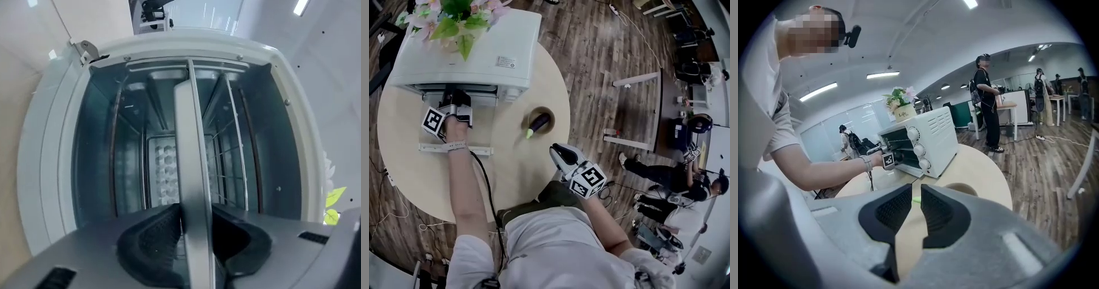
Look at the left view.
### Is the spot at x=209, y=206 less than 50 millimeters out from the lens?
Nope.

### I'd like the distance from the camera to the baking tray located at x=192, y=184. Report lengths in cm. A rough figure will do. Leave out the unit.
9

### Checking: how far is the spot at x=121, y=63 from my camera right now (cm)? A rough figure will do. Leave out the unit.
10

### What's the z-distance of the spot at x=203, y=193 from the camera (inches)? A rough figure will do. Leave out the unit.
3

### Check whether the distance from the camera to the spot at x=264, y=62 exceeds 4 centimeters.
Yep.

